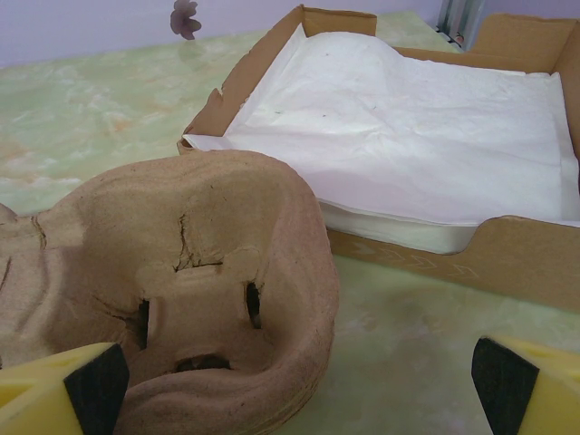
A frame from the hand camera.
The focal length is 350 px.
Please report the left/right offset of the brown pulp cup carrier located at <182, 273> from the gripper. Maybe 2.0 inches left.
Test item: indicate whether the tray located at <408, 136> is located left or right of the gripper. right
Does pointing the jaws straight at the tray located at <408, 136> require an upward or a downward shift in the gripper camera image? Direction: up.
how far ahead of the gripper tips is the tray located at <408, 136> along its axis 6.0 inches ahead.
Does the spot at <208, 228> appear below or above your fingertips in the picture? In the picture, the spot at <208, 228> is above the fingertips.
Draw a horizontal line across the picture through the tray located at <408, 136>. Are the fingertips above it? No.
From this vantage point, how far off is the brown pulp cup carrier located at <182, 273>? 6.2 inches, roughly.
